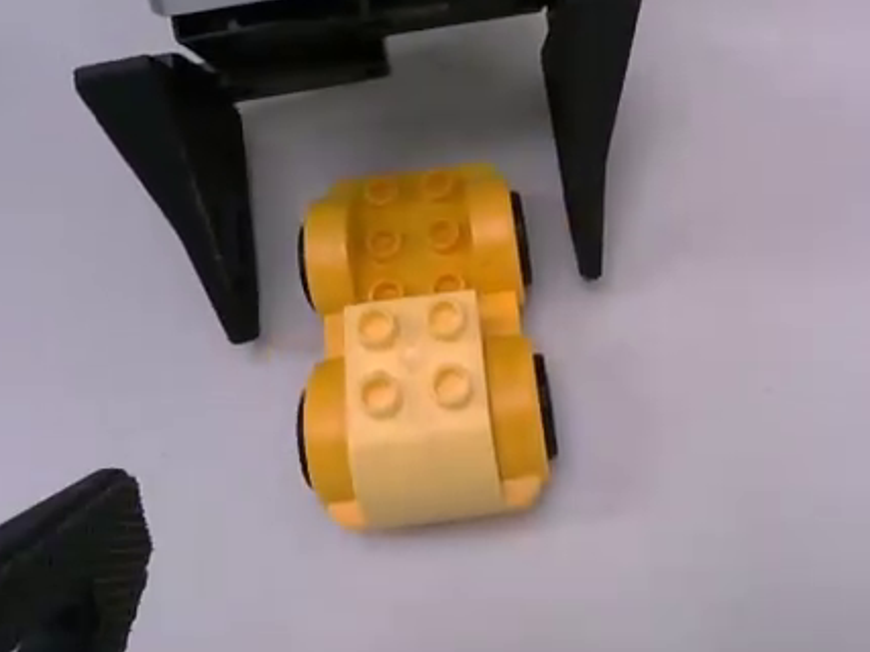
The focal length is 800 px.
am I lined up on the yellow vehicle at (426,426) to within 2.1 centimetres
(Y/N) N.
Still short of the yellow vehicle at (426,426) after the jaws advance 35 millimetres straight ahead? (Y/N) Y.
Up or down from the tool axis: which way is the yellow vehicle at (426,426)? Down.
